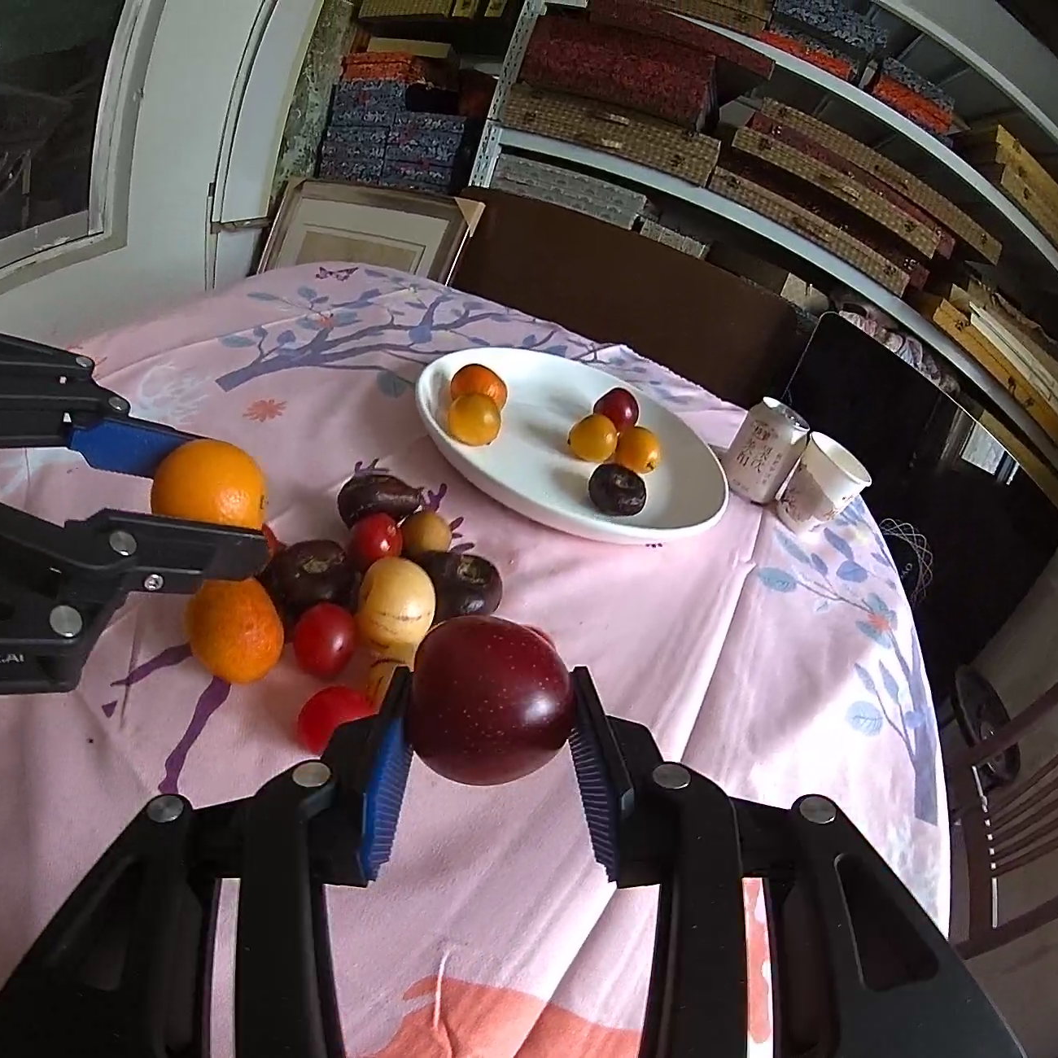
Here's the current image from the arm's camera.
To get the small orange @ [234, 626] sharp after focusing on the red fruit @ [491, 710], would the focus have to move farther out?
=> yes
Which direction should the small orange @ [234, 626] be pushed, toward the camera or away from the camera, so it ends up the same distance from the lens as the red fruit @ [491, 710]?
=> toward the camera
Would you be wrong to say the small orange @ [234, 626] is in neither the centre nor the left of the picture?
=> yes
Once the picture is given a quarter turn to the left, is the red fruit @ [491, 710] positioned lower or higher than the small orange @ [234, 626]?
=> higher
